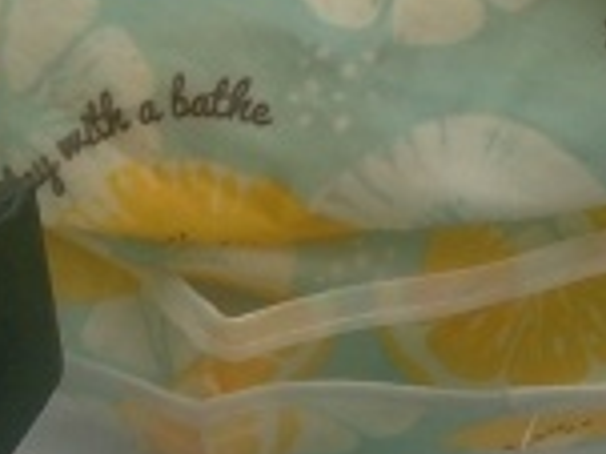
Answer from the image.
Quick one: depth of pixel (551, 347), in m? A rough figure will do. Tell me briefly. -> The distance between the lens and pixel (551, 347) is 0.13 m.
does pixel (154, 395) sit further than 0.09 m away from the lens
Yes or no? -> Yes.
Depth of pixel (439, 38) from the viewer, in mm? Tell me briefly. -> Pixel (439, 38) sits 110 mm from the camera.
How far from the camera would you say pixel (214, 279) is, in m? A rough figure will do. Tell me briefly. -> In this image, the depth of pixel (214, 279) is roughly 0.12 m.
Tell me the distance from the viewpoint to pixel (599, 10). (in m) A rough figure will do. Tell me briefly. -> The camera sees pixel (599, 10) at a depth of 0.11 m.
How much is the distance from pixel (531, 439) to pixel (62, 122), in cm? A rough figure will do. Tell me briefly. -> The 3D distance between pixel (531, 439) and pixel (62, 122) comes to 8 cm.
